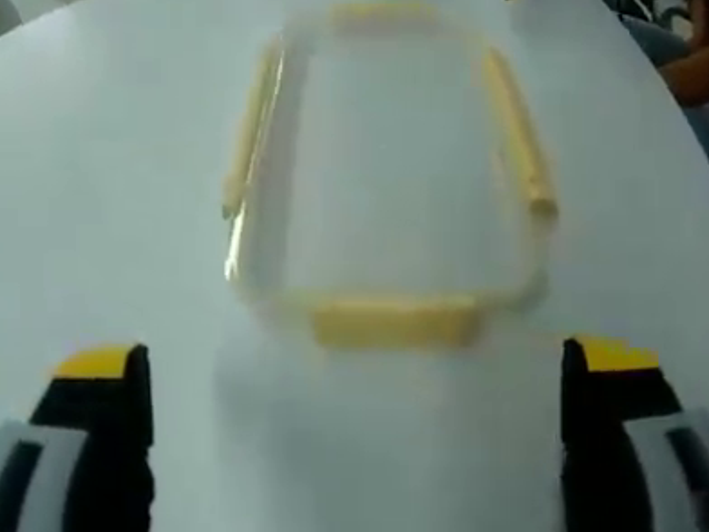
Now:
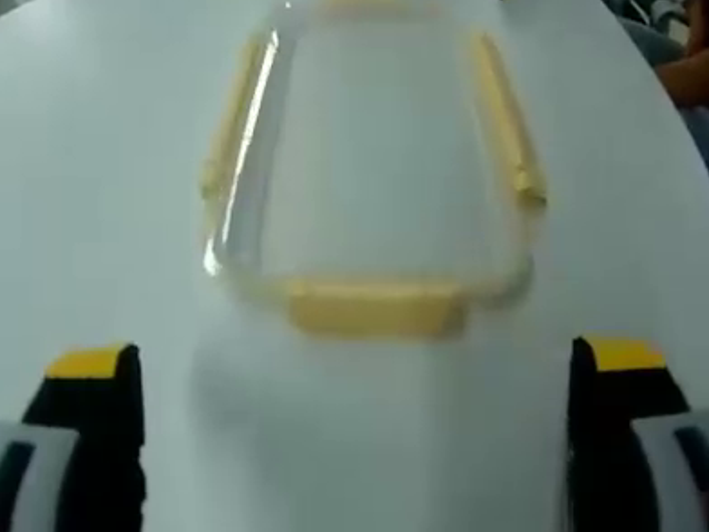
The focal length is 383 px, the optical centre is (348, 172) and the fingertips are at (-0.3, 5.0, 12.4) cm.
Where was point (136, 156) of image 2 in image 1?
[153, 174]
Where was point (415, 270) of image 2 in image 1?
[434, 283]
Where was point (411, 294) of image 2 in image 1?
[429, 306]
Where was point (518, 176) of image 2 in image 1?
[530, 187]
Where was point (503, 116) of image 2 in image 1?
[515, 127]
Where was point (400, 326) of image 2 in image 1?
[418, 337]
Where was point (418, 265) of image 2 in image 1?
[437, 278]
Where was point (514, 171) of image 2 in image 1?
[527, 182]
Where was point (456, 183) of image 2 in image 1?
[470, 196]
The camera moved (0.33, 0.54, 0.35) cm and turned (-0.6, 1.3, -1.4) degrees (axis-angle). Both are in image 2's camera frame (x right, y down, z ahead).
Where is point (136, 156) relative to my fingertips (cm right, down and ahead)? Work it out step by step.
In image 1: (153, 174)
Lens distortion: too large to triangulate
Depth by eye ≈ 20.2 cm
Right of the camera ≈ -12.6 cm
Down from the camera ≈ -0.9 cm
Offset = (right, down, depth) − fingertips = (-12.6, -0.9, 20.2) − (-0.3, 5.0, 12.4) = (-12.3, -5.9, 7.8) cm
Is that point where the fingertips would close? no
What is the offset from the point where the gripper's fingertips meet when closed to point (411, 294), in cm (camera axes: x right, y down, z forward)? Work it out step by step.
In image 1: (429, 306)
Lens distortion: small
With the camera's turn undone = (429, 306) rotated by (0.6, -1.3, 1.4) degrees = (416, 303)
Shift in y = 303 − 294 = 9 px, too small to triangulate
Depth by eye ≈ 14.5 cm
Right of the camera ≈ 2.5 cm
Down from the camera ≈ 4.8 cm
Offset = (right, down, depth) − fingertips = (2.5, 4.8, 14.5) − (-0.3, 5.0, 12.4) = (2.8, -0.2, 2.1) cm
Is that point where the fingertips would close? no
